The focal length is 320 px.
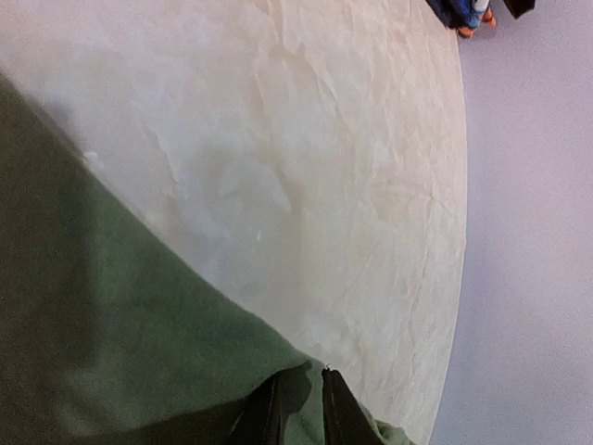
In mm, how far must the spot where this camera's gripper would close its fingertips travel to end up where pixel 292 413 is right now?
14

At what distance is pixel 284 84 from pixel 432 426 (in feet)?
0.980

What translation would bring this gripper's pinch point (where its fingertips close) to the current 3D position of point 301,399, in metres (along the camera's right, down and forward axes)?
(0.000, 0.008, 0.003)

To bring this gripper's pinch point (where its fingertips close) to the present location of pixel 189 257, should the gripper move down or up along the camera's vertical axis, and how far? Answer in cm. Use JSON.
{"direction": "up", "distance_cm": 4.4}

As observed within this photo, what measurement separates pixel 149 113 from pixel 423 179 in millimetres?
154

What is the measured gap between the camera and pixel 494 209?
0.848 ft

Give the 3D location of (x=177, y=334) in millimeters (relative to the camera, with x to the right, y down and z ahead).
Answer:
(-30, 28, 71)

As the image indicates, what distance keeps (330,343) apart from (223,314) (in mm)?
56

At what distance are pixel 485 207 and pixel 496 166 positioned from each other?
0.041m

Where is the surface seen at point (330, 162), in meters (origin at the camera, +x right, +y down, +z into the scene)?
(0.012, -0.022, 0.116)

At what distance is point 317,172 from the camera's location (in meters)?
0.111

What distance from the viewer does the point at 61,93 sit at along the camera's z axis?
53mm

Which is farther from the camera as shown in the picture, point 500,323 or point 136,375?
point 500,323

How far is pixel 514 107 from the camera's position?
244 mm

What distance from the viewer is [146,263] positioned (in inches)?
2.62

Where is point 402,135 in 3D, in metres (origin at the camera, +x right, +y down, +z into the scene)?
(0.055, -0.045, 0.156)

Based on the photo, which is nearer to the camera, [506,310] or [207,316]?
[207,316]

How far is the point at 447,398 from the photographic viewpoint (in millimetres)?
268

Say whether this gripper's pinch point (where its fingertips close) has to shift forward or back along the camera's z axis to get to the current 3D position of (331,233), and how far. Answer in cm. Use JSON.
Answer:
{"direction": "forward", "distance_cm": 2.3}

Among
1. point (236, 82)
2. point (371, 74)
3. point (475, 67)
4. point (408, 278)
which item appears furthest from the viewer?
point (475, 67)

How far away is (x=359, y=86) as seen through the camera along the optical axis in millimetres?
128

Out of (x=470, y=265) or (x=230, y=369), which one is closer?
(x=230, y=369)

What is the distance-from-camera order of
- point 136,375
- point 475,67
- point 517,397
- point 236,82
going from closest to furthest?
point 136,375 → point 236,82 → point 517,397 → point 475,67

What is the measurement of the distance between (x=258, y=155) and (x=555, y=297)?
282mm

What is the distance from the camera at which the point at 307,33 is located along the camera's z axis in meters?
0.105

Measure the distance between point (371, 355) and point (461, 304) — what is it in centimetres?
17.8

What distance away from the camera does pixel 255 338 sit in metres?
0.086
